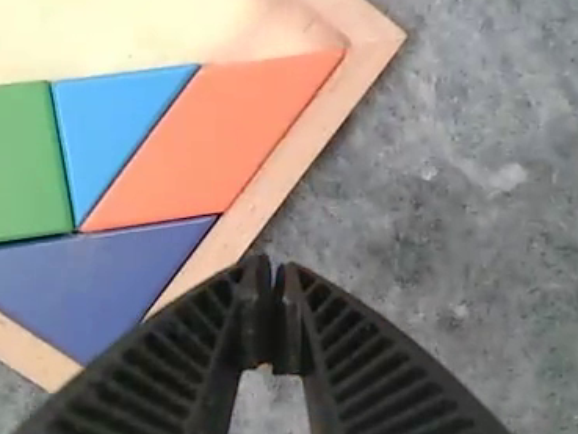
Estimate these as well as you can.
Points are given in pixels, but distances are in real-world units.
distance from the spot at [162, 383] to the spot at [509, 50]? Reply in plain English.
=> The spot at [162, 383] and the spot at [509, 50] are 5.2 inches apart.
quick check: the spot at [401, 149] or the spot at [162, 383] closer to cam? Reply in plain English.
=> Between the spot at [401, 149] and the spot at [162, 383], the one more in the foreground is the spot at [162, 383].
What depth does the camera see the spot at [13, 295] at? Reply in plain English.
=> The spot at [13, 295] has a depth from the camera of 6.9 inches.
